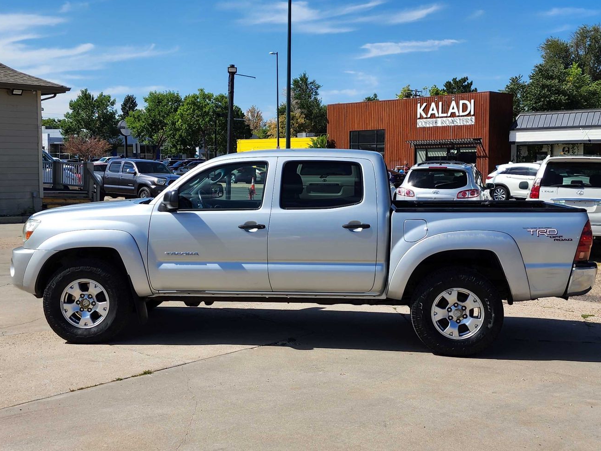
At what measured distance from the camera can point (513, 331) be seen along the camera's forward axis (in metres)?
7.21

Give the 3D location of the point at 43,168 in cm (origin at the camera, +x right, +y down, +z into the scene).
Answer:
(-865, -190, 2200)

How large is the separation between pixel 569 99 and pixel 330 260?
52.8 m

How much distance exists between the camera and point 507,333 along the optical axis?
7119 mm

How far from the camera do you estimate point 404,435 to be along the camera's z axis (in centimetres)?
433

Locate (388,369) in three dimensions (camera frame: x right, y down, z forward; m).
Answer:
(0.77, 1.27, 5.76)

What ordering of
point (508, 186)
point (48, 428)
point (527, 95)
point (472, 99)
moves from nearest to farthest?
1. point (48, 428)
2. point (508, 186)
3. point (472, 99)
4. point (527, 95)

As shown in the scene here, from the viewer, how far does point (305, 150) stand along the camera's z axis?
6.62 m

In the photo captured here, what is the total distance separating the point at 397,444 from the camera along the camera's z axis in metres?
4.18

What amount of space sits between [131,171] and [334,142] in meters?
26.5

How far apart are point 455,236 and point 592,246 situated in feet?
29.1

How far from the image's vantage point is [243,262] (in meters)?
6.27

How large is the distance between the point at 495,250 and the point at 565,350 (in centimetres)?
141

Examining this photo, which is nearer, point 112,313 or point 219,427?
point 219,427

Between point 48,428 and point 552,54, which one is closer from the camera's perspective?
point 48,428

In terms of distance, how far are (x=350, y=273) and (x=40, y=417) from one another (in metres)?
2.91

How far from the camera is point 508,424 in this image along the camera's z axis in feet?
14.8

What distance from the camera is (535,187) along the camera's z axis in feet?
39.7

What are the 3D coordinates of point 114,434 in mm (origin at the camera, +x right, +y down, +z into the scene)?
(-1226, 1375, 4315)

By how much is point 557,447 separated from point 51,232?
4858 millimetres

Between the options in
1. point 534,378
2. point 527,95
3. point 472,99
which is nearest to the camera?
point 534,378

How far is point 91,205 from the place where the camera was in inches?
265

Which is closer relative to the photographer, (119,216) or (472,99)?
(119,216)
